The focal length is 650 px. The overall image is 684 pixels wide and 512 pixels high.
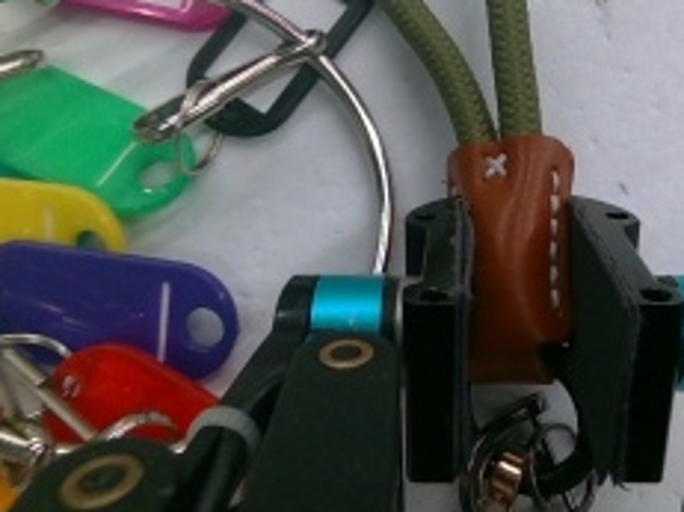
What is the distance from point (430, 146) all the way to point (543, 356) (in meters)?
0.05

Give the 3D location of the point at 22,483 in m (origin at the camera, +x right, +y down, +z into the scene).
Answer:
(-0.048, 0.035, 0.110)

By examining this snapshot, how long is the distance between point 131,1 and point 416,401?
0.10 metres

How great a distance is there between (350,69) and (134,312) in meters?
0.06

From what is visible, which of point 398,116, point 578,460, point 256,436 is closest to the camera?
point 256,436

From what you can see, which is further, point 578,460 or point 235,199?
point 235,199

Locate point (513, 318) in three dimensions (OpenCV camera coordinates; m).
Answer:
(0.024, 0.009, 0.086)

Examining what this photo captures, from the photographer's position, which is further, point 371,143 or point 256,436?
point 371,143

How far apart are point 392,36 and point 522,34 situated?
0.04 m

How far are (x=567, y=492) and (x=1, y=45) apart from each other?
13.8 cm

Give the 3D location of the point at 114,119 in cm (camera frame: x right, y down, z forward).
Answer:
(-4.2, -2.6, 12.8)

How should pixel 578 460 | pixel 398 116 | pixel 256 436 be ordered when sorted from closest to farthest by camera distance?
pixel 256 436
pixel 578 460
pixel 398 116

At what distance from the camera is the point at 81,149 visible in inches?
4.94

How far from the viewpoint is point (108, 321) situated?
118 millimetres

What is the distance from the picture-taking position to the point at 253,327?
122mm

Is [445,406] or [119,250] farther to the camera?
[119,250]

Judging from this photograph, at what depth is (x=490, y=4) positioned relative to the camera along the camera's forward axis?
0.10 meters

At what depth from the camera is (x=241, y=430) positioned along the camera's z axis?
0.227 feet

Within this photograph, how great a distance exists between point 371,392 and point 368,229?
5.9 centimetres

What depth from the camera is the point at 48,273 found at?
119 mm

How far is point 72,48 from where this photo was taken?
0.14 metres

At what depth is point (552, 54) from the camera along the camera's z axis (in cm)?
12.3

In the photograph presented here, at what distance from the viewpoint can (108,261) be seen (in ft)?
0.39
